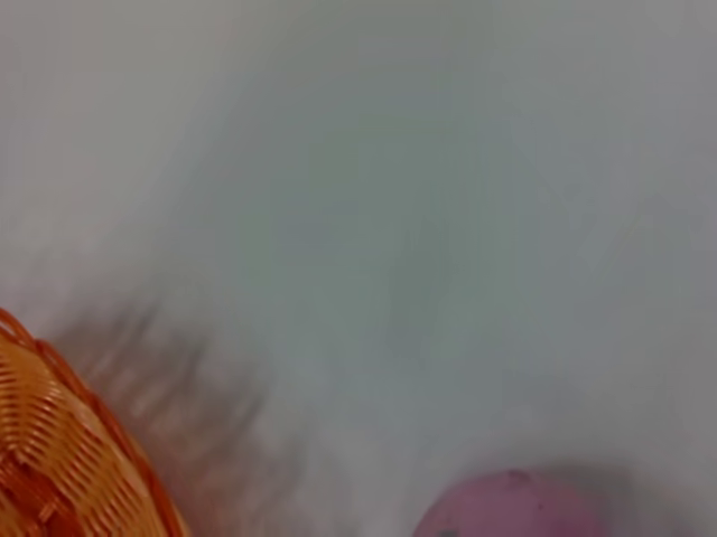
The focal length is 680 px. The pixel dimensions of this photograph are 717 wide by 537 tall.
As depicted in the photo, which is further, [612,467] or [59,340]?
[59,340]

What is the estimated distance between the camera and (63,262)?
29.0 cm

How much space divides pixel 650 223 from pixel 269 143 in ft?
0.482

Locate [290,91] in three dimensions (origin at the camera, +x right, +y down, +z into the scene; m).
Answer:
(-0.031, -0.074, 0.281)

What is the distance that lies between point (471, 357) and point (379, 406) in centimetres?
3.6

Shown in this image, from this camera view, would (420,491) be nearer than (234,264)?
Yes

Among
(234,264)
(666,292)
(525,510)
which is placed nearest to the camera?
(525,510)

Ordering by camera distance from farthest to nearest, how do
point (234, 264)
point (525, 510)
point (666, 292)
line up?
1. point (234, 264)
2. point (666, 292)
3. point (525, 510)

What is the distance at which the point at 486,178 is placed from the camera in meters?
0.245

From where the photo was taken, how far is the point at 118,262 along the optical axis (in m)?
0.282

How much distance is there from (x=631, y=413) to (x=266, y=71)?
0.194 metres

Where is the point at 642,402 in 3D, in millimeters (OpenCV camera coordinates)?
(84, 40, 209)

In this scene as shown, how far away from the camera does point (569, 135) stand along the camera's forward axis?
239 millimetres

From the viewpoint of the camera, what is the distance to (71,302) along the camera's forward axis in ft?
0.930

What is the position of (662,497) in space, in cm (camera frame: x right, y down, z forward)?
(8.7, 6.7, 20.1)

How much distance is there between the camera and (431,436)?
226mm

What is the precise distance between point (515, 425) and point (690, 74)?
0.434 ft

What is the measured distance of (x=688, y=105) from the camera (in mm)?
229

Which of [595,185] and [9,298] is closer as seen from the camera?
[595,185]

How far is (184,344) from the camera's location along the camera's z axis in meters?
0.264

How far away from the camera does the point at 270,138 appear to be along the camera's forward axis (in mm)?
277

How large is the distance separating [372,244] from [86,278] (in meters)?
0.124

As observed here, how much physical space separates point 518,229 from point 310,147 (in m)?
0.090
